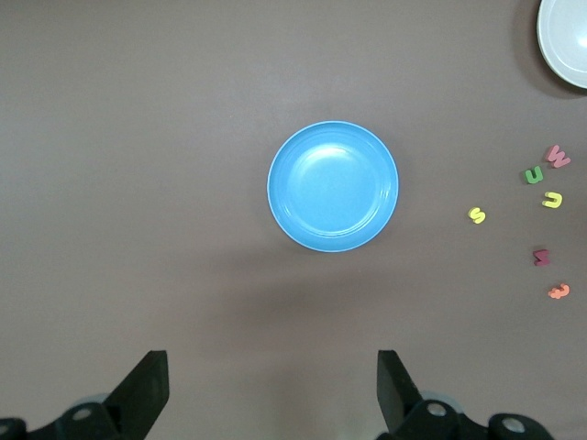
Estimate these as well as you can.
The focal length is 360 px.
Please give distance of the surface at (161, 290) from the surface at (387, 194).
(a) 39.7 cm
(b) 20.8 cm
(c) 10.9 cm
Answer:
(a) 39.7 cm
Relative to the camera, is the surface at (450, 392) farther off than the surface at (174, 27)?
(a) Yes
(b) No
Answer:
(a) Yes
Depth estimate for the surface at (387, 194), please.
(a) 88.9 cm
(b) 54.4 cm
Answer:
(b) 54.4 cm
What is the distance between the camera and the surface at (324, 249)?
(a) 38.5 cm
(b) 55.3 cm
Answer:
(b) 55.3 cm
